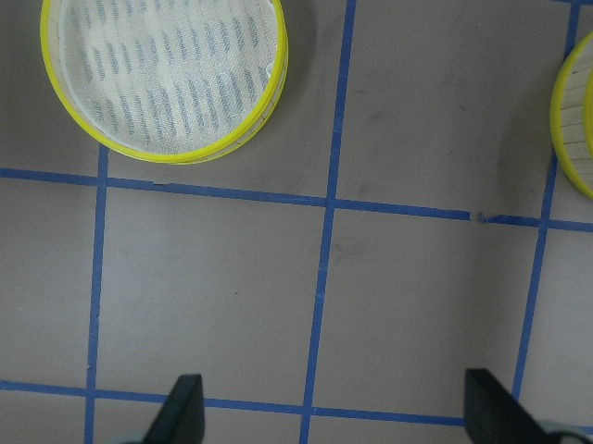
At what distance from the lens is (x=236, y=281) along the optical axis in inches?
18.55

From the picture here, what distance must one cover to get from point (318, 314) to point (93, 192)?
277mm

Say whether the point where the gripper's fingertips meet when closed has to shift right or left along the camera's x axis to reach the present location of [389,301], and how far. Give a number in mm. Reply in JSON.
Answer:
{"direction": "right", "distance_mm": 87}

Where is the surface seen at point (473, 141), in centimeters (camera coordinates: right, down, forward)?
(18.5, -8.3, 46.0)

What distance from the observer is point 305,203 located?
1.520 ft

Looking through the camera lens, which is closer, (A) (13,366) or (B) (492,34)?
(B) (492,34)

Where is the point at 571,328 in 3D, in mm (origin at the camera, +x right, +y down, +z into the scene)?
(307, 126, 487)

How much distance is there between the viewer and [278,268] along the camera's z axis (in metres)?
0.471

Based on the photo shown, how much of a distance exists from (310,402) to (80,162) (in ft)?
1.204

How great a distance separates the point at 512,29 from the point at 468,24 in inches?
1.89

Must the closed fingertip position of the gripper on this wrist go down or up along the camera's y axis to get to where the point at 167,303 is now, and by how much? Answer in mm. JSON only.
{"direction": "down", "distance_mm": 34}

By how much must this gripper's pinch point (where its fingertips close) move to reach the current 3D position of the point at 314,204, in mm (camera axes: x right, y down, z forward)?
(3, -76, 304)

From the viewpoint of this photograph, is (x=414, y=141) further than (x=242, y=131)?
Yes

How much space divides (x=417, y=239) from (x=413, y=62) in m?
0.188

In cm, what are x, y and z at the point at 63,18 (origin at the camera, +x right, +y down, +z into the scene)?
(-22.2, -18.6, 39.5)

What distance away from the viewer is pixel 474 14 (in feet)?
1.459

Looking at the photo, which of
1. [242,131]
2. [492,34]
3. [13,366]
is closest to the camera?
[242,131]

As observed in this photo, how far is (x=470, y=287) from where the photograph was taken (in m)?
0.478

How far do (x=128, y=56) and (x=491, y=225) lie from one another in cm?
41.5

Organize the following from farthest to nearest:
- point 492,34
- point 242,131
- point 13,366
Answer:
1. point 13,366
2. point 492,34
3. point 242,131

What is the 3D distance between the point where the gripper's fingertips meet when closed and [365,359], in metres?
0.345

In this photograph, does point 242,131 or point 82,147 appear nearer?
point 242,131

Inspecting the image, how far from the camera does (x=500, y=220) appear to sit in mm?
471

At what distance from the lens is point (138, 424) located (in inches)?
19.20

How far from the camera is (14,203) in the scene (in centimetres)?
45.6

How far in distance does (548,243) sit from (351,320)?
0.769ft

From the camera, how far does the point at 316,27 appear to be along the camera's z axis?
442mm
